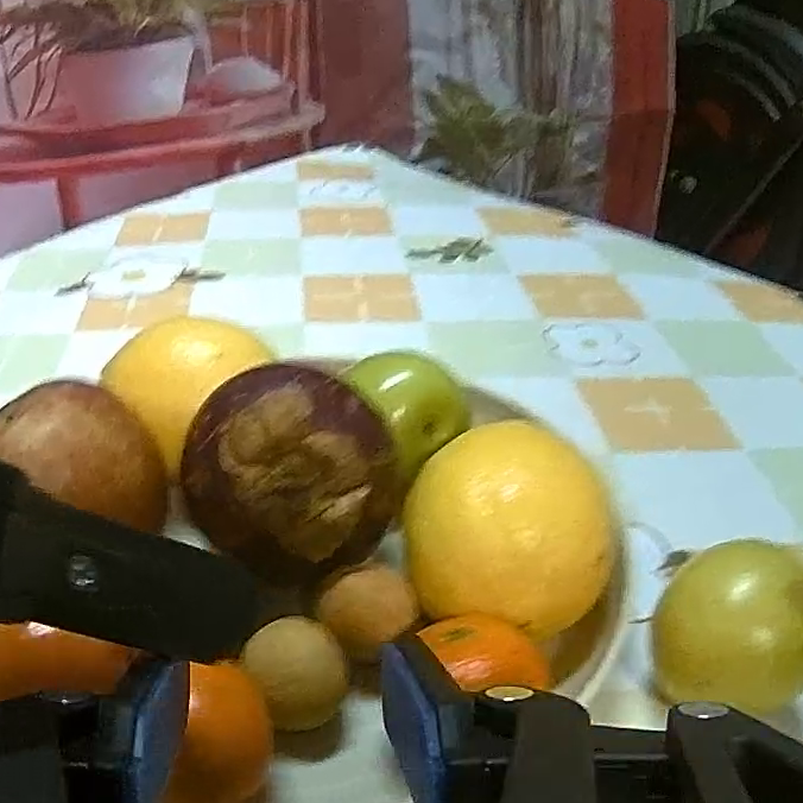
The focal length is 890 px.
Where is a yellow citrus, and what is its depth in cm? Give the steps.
Pixel: (506, 514)
Opposite edges: (406, 501), (614, 550)
Size in the image = √((614 - 406)² + (550 - 501)²) = 214 px
Real size ≈ 5.3 cm
Distance = focal length · real size / size in the image = 890 · 5.3 / 214 = 22.0 cm
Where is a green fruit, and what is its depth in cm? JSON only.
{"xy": [413, 391], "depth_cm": 26.8}
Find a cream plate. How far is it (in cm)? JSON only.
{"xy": [334, 777], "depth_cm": 19.6}
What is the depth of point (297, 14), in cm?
90.4
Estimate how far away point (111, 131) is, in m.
0.91
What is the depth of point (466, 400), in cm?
27.5
